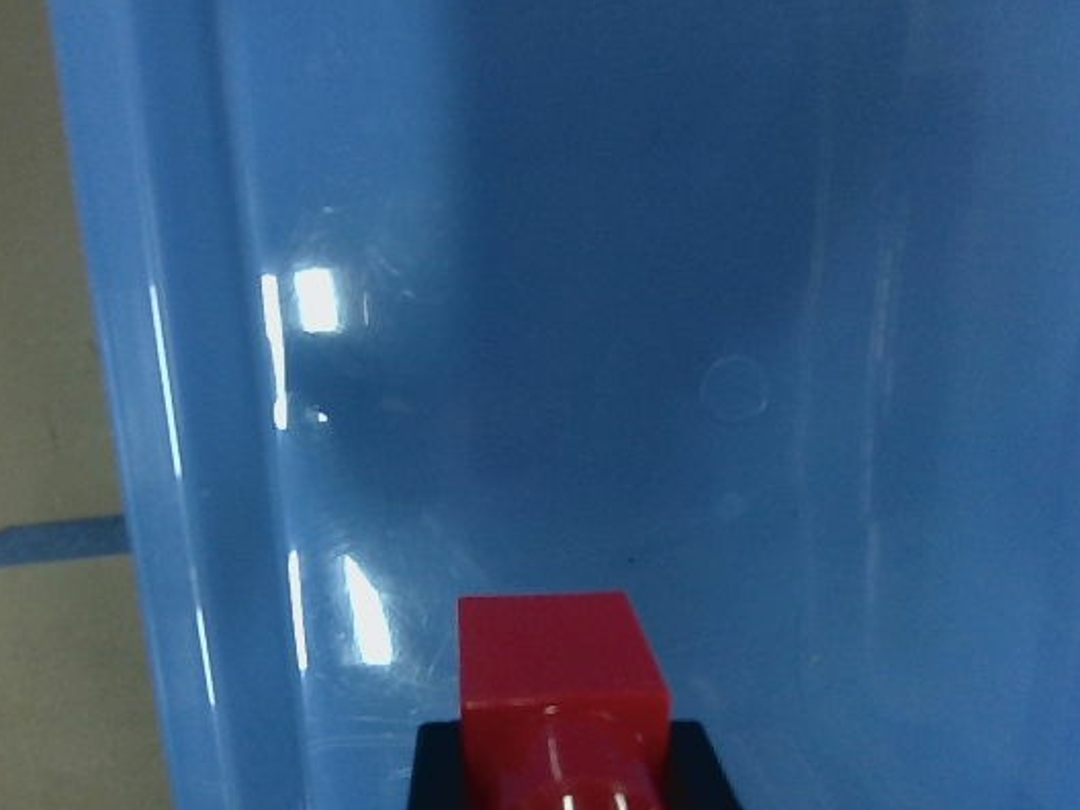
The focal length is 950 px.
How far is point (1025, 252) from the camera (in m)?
0.216
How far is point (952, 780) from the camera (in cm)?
25.6
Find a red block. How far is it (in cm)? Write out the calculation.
Pixel: (565, 690)
Edges: (468, 764), (666, 757)
Span in the image = √((666 - 468)² + (764 - 757)²) = 198 px
Real span ≈ 2.9 cm
Depth = focal length × real span / span in the image = 950 × 2.9 / 198 = 13.9 cm
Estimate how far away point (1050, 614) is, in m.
0.243
